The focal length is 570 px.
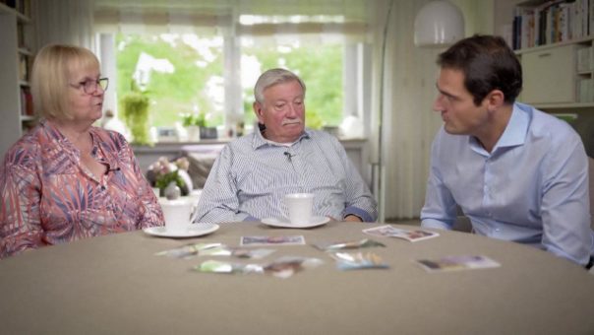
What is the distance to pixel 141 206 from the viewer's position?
1.90 m

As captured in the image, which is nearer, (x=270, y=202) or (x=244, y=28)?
(x=270, y=202)

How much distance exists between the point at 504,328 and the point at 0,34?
495 centimetres

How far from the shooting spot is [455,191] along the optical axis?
1799mm

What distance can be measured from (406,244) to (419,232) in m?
0.14

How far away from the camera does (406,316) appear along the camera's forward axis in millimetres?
772

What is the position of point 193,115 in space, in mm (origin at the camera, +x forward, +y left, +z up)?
(5844, 1068, 531)

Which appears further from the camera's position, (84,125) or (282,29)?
(282,29)

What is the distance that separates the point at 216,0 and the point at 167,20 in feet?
1.71

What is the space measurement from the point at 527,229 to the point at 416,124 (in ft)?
14.2

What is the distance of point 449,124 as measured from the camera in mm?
1689

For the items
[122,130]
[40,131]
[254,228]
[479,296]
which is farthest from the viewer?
[122,130]

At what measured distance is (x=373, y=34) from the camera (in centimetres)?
580

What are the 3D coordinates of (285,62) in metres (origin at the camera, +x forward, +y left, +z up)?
(6.04, 0.12, 1.11)

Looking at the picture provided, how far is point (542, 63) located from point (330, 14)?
87.7 inches

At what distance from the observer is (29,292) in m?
0.90

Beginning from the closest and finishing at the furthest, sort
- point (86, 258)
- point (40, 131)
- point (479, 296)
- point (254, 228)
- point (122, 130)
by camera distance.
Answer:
1. point (479, 296)
2. point (86, 258)
3. point (254, 228)
4. point (40, 131)
5. point (122, 130)

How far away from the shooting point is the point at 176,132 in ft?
19.1

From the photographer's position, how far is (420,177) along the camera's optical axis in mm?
5969

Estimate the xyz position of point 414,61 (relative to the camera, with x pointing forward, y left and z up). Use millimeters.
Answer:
(5867, -1214, 1092)

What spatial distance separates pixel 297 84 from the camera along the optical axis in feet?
7.20

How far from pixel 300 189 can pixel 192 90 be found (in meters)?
4.06

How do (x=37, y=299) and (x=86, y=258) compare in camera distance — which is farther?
(x=86, y=258)
